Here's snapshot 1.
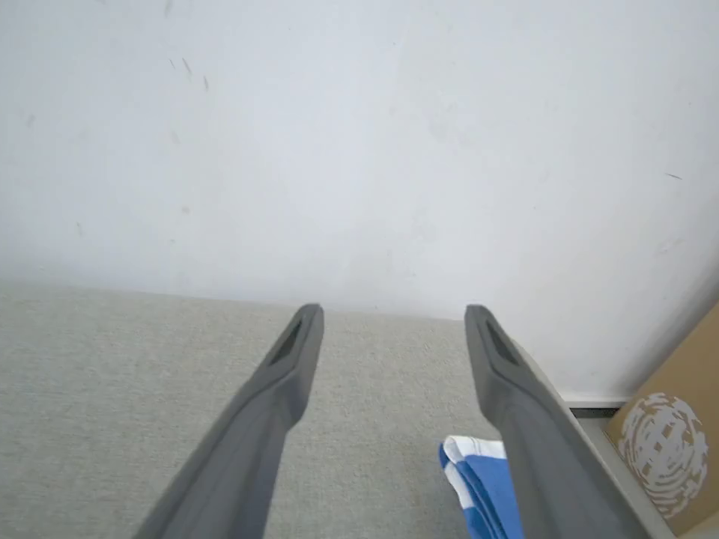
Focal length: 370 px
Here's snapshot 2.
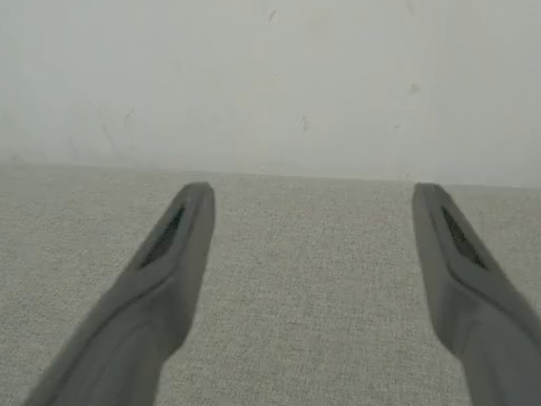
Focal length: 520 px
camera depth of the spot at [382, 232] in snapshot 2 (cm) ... 37.9
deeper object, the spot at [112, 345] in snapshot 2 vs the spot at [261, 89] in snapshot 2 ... spot at [261, 89] in snapshot 2
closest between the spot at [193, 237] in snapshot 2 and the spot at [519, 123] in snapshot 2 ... spot at [193, 237] in snapshot 2
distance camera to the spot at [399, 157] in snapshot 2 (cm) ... 58.9
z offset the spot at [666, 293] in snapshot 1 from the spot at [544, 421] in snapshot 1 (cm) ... 55.8
